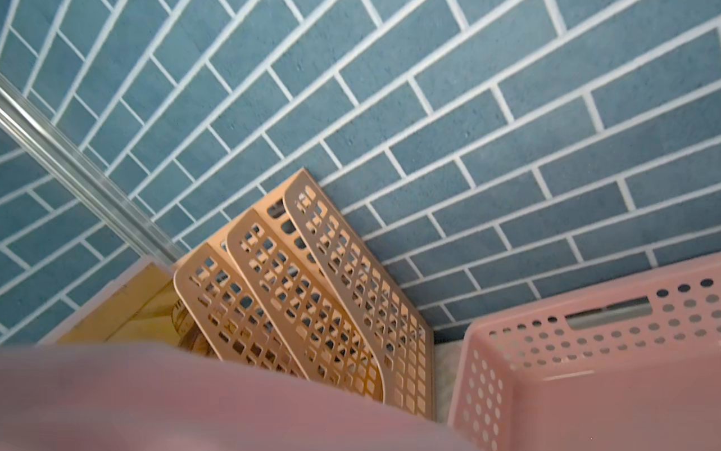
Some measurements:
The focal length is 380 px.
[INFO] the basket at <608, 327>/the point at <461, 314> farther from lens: the point at <461, 314>
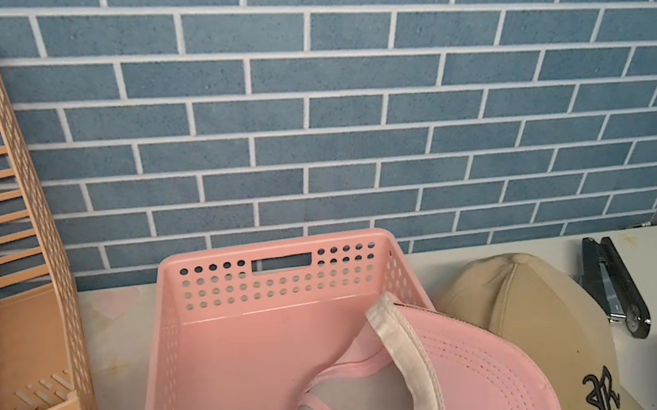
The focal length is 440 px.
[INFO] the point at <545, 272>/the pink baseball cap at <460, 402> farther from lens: the point at <545, 272>
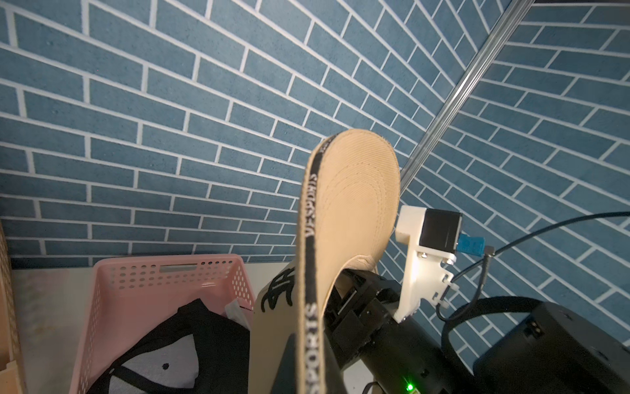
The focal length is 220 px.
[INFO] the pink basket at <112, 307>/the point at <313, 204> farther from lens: the pink basket at <112, 307>
